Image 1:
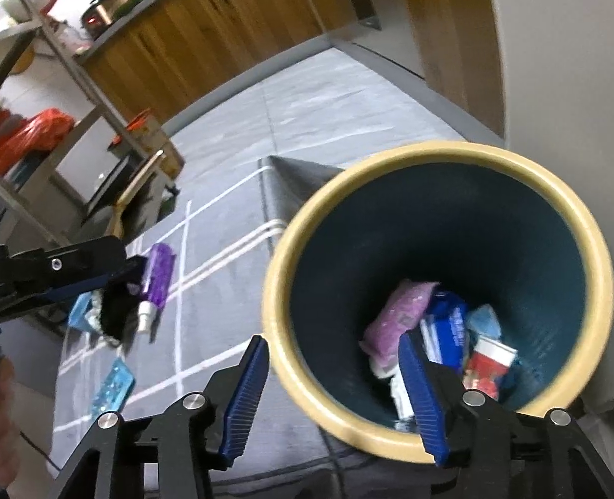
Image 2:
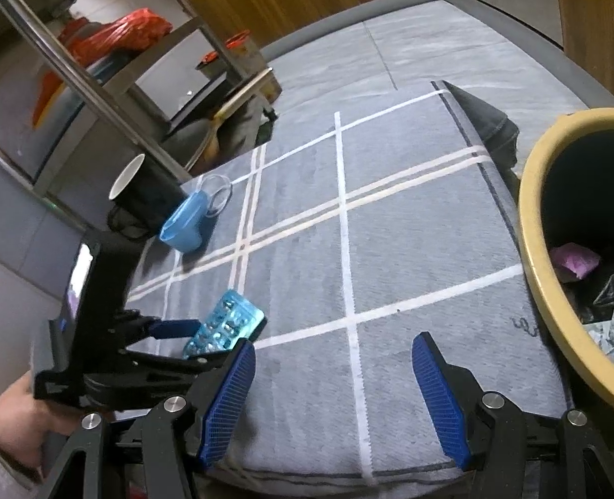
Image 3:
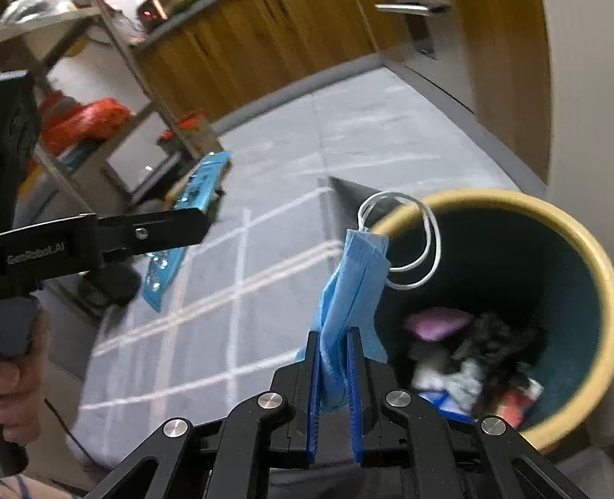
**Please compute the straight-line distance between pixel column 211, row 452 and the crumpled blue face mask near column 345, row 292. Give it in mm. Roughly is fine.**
75 mm

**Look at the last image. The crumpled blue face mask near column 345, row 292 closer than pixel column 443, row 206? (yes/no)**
Yes

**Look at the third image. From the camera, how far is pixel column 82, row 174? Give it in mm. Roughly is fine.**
505 mm

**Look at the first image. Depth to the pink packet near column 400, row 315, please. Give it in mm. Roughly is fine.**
336 mm

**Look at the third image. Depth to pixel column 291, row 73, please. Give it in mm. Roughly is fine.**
1521 mm

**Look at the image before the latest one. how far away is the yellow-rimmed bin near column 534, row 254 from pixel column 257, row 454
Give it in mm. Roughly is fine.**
243 mm

